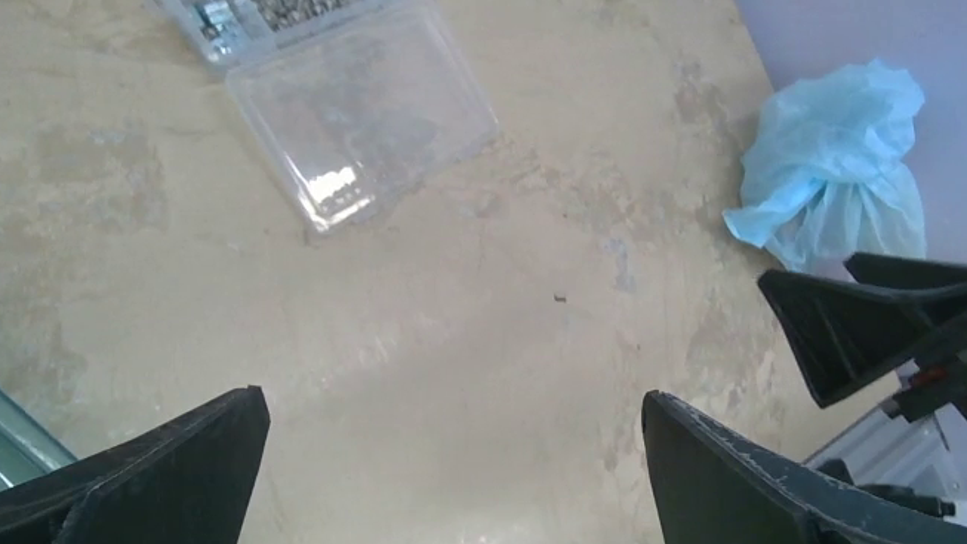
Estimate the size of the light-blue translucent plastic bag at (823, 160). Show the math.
Physical size ≈ 18.8 cm
Endpoints: (823, 79), (825, 265)
Apparent size = √((825 − 823)² + (265 − 79)²) = 186 px
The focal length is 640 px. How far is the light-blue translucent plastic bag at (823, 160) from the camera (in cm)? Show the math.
Depth = focal length × physical size / apparent size = 640 × 18.8 / 186 = 64.7 cm
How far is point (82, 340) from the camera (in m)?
0.403
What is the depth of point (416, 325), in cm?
50.8
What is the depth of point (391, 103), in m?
0.543
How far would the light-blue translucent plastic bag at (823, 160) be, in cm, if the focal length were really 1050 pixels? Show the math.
Depth = focal length × physical size / apparent size = 1050 × 18.8 / 186 = 106.1 cm
